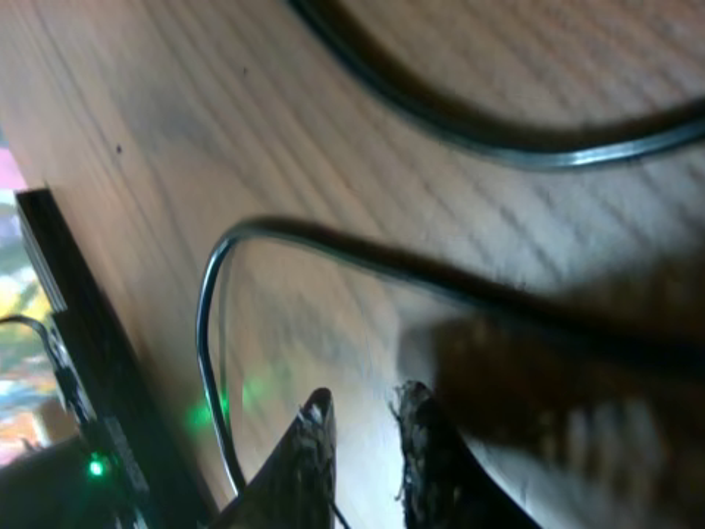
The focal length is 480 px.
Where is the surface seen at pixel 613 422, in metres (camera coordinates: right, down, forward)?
(0.039, 0.023, 0.070)

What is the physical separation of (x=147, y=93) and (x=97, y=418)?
0.193 metres

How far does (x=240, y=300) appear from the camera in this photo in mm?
154

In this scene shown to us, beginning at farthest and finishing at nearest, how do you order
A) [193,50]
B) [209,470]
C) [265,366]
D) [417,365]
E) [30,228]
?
[30,228] → [209,470] → [265,366] → [193,50] → [417,365]

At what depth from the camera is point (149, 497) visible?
0.832ft

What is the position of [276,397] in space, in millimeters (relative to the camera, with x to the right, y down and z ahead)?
(-24, 43, 154)

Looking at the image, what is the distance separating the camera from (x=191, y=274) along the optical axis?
180 millimetres

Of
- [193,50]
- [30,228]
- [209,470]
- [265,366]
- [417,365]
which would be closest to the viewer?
[417,365]

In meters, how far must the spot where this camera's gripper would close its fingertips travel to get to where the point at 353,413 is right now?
0.028

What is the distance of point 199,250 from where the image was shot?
0.550ft

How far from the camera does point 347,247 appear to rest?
0.105 meters

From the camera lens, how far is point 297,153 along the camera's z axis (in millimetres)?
109

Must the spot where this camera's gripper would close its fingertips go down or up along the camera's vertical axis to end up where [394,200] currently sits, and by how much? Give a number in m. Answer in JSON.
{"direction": "up", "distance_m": 0.047}

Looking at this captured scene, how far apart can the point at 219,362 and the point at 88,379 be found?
14.3 centimetres

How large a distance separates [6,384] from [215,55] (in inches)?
53.44

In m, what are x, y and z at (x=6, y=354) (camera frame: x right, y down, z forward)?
(-0.789, 0.206, 1.087)

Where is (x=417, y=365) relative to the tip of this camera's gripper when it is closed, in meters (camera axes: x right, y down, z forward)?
(0.013, -0.014, 0.004)

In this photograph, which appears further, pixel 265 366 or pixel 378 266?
pixel 265 366

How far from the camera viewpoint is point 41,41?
0.246m

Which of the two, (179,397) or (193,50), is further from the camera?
(179,397)

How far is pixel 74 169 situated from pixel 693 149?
11.74 inches

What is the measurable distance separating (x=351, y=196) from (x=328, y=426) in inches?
1.81

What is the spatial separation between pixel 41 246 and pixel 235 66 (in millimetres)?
275

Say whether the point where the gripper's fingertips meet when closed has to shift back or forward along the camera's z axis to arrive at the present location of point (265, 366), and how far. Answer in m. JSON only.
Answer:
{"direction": "forward", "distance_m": 0.059}

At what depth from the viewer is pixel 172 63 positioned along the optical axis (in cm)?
14.3

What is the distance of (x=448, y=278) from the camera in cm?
8.6

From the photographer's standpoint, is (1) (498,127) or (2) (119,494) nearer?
(1) (498,127)
